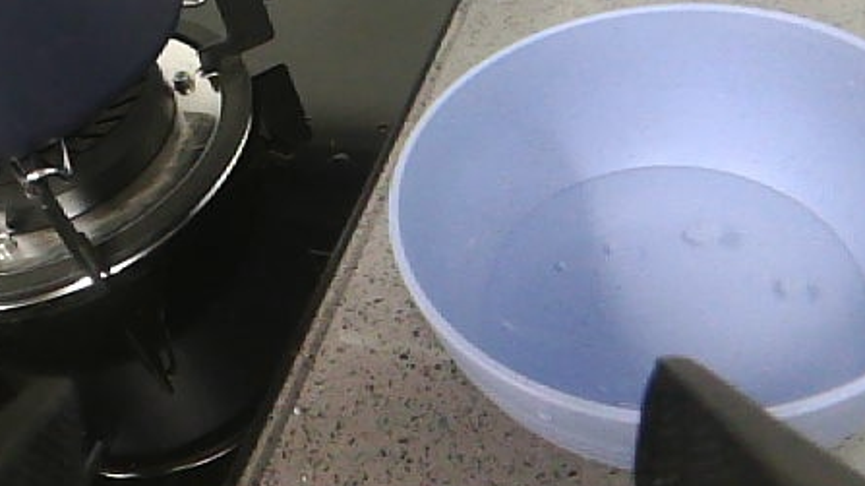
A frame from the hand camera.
- distance gripper fingertips→the bowl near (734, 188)? Answer in cm.
- about 22.7 centimetres
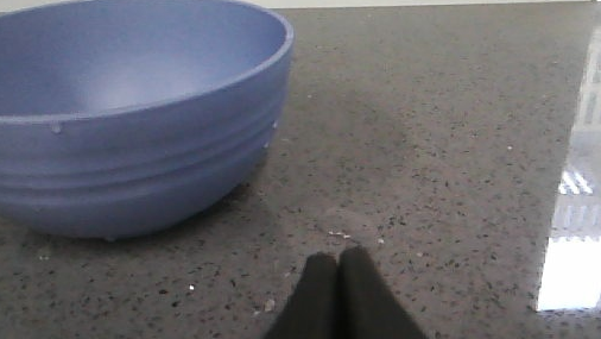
- distance gripper fingertips→the bowl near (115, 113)? Answer in cm.
- about 9.8 centimetres
